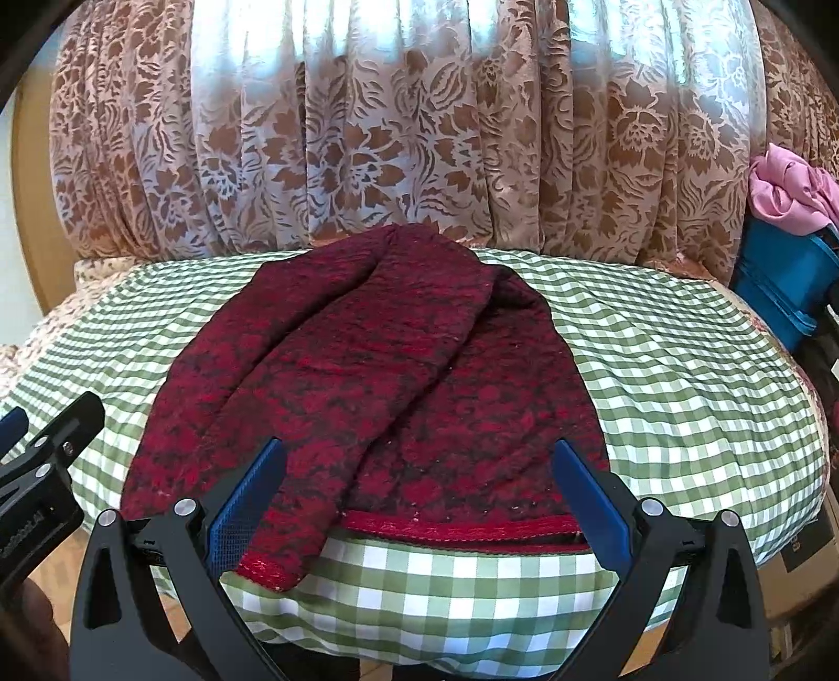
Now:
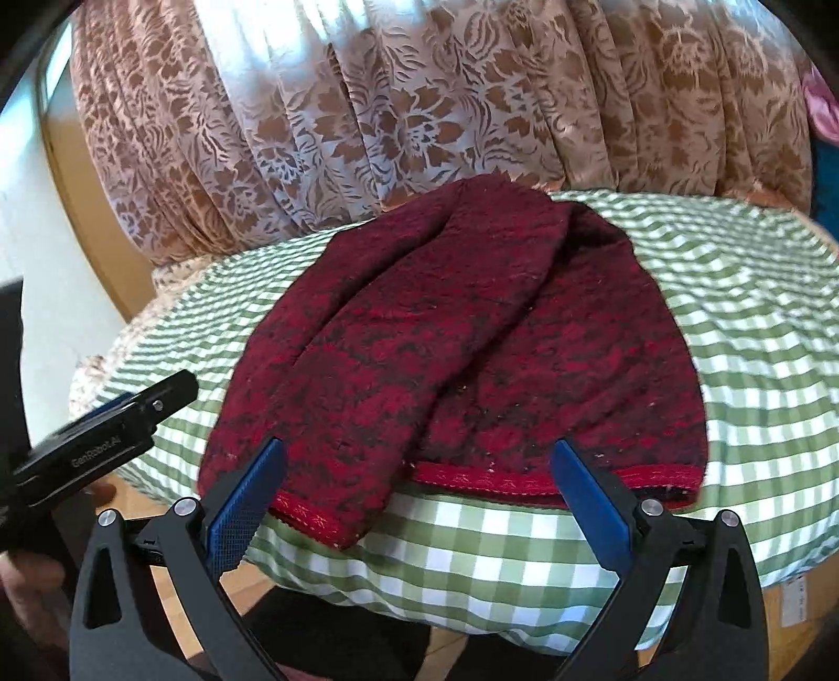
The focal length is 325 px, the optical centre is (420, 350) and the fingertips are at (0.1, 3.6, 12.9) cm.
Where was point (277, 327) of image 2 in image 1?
[204, 360]
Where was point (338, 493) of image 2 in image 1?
[276, 540]
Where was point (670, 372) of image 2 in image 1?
[579, 433]
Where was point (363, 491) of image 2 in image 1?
[300, 538]
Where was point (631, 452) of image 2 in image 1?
[543, 505]
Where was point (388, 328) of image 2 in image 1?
[319, 379]
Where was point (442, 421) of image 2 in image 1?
[371, 474]
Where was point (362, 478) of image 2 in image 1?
[298, 526]
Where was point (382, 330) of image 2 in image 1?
[312, 381]
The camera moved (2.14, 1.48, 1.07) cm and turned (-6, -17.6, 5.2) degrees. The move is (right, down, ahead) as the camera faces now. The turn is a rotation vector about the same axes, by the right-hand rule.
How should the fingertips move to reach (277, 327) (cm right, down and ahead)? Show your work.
Same point in image 1: (204, 360)
Lens distortion: too large to triangulate
Estimated depth ≈ 25.2 cm
Right of the camera ≈ -11.9 cm
Down from the camera ≈ -1.9 cm
Offset = (right, down, depth) - fingertips = (-11.9, -1.9, 25.2) - (0.1, 3.6, 12.9) = (-12.0, -5.5, 12.3) cm
Between the fingers? no
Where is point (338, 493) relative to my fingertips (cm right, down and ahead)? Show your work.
Same point in image 1: (276, 540)
Lens distortion: too large to triangulate
Estimated depth ≈ 14.9 cm
Right of the camera ≈ -4.1 cm
Down from the camera ≈ 7.3 cm
Offset = (right, down, depth) - fingertips = (-4.1, 7.3, 14.9) - (0.1, 3.6, 12.9) = (-4.2, 3.7, 2.0) cm
Between the fingers? no
